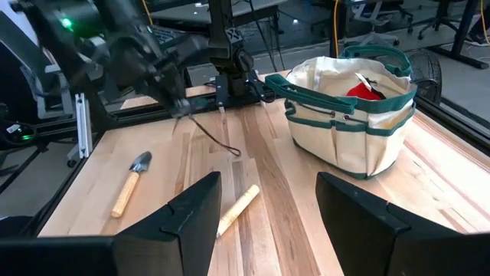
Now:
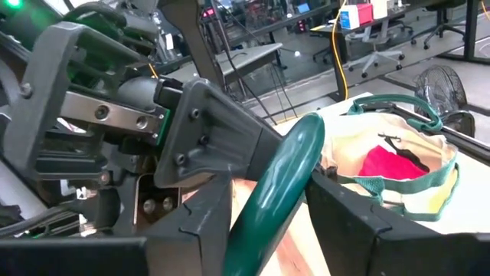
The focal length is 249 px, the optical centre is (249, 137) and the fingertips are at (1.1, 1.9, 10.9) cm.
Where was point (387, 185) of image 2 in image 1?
[359, 102]
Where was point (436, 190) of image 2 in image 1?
[394, 114]
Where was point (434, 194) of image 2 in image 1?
[391, 117]
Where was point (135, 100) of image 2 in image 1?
out of view
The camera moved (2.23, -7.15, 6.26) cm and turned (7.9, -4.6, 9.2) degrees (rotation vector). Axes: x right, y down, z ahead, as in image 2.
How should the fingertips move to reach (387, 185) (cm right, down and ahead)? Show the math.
Match in image 1: (359, 102)
Lens distortion: small
Without the rotation = (359, 102) rotated by (-7.9, 4.6, -9.2) degrees = (377, 117)
Disparity in y = 117 - 185 = -68 px
Pixels from centre = 117 - 137 = -20 px
Depth = (focal length × move down - pixels from centre × move ahead) / disparity = (249 × (-7.15) - (-20) × 6.26) / (-68) = (-1780.35 - (-125.2)) / (-68) = -1655.15 / (-68) = 24.3 cm
Right of the camera = (x - centre x) × depth / focal length = (387 - 249) × 24.3 / 249 = 13.5 cm
Down from the camera = (y - centre y) × depth / focal length = (185 - 137) × 24.3 / 249 = 4.7 cm
Offset = (right, down, depth) - fingertips = (13.5, 4.7, 24.3) - (1.1, 1.9, 10.9) = (12.4, 2.8, 13.4) cm
Between the fingers? no
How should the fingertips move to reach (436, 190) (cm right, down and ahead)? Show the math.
Match in image 1: (394, 114)
Lens distortion: small
Without the rotation = (394, 114) rotated by (-7.9, 4.6, -9.2) degrees = (417, 123)
Disparity in y = 123 - 190 = -67 px
Pixels from centre = 123 - 137 = -14 px
Depth = (focal length × move down - pixels from centre × move ahead) / disparity = (249 × (-7.15) - (-14) × 6.26) / (-67) = (-1780.35 - (-87.64)) / (-67) = -1692.71 / (-67) = 25.3 cm
Right of the camera ≈ 19.3 cm
Down from the camera ≈ 5.4 cm
Offset = (right, down, depth) - fingertips = (19.3, 5.4, 25.3) - (1.1, 1.9, 10.9) = (18.2, 3.5, 14.4) cm
Between the fingers? no
